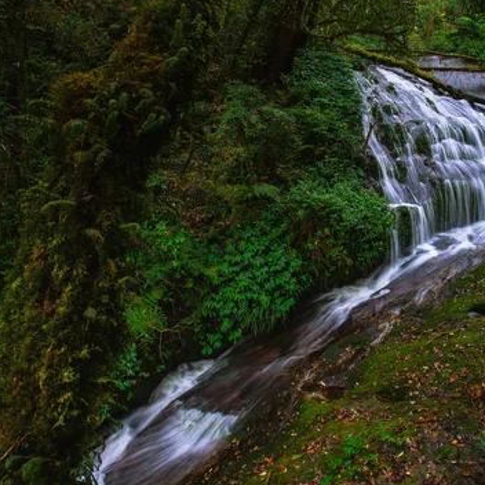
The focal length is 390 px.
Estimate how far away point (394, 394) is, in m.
3.867
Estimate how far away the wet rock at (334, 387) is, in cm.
443.0
